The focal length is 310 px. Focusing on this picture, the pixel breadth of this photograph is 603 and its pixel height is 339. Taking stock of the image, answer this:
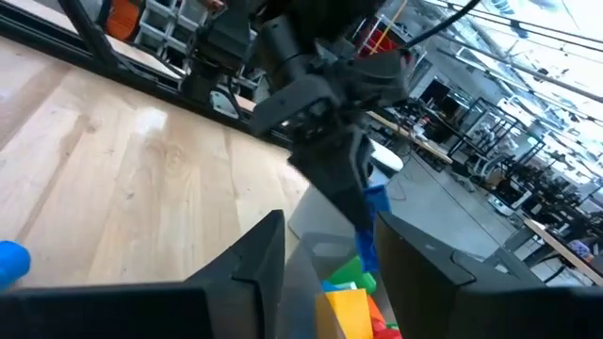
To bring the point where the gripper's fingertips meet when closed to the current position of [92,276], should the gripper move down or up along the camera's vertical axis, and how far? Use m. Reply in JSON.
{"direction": "down", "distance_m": 0.063}

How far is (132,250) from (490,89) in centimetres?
579.8

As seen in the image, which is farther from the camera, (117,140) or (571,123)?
(571,123)

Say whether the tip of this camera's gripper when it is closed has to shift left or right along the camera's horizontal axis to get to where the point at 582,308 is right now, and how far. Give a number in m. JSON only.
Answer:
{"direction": "right", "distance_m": 0.023}

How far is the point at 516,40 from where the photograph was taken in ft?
15.162

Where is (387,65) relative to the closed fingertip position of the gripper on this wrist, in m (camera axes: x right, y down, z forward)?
(0.058, -0.104, 0.137)

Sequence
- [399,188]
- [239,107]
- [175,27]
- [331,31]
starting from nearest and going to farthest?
[331,31]
[239,107]
[175,27]
[399,188]

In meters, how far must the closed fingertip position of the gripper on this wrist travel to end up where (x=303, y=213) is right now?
0.304

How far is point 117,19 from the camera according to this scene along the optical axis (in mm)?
2042

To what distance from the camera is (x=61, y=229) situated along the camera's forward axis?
248 millimetres

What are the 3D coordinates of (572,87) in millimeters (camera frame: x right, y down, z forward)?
(3817, -1182, 4281)

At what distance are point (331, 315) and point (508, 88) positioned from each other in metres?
5.784

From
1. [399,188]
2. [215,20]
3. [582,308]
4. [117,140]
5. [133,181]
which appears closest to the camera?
[582,308]

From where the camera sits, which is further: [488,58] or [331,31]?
[488,58]

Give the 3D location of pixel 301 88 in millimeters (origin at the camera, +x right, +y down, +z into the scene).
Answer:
(-1, -51, 188)

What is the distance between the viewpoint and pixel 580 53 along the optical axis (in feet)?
13.402

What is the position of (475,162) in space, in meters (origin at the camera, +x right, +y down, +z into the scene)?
(2.666, -0.124, 4.695)

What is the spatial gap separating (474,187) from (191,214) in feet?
17.031

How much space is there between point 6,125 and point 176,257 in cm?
21.3

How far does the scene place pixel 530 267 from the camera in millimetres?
2566

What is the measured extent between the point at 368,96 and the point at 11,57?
0.448m

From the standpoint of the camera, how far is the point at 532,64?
4596 mm

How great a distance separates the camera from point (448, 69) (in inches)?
204.08

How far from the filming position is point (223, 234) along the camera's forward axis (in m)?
0.347

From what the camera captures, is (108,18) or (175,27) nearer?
(175,27)

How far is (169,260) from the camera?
0.281 metres

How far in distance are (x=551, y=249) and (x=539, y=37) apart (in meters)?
3.493
